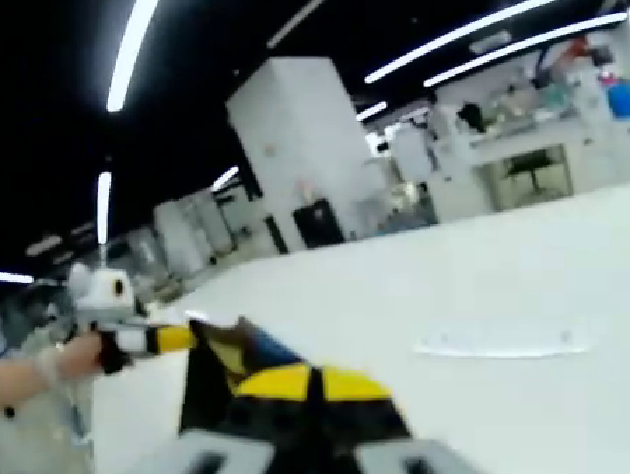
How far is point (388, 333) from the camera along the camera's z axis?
0.516 metres

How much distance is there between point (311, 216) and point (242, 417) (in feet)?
8.818

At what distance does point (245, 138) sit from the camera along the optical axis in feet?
10.709

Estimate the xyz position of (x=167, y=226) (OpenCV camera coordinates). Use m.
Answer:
(-2.938, -0.191, 5.339)

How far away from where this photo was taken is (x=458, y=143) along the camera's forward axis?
2046 millimetres

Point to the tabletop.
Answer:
(604, 272)

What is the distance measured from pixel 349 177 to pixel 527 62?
5.269 metres

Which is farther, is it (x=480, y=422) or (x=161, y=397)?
(x=161, y=397)

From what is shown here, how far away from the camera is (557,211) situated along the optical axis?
23.32 inches

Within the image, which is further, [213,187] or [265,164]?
[213,187]

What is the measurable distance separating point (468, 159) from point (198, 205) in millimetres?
5198

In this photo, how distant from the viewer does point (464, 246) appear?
2.347 ft

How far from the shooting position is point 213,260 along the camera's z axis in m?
5.769

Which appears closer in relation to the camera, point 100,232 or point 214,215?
point 100,232

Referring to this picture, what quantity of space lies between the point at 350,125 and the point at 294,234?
1397 mm

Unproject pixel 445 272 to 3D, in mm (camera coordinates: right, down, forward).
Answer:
(303, 84, 631)

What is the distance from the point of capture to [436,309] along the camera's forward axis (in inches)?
20.37

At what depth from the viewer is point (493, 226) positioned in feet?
2.417
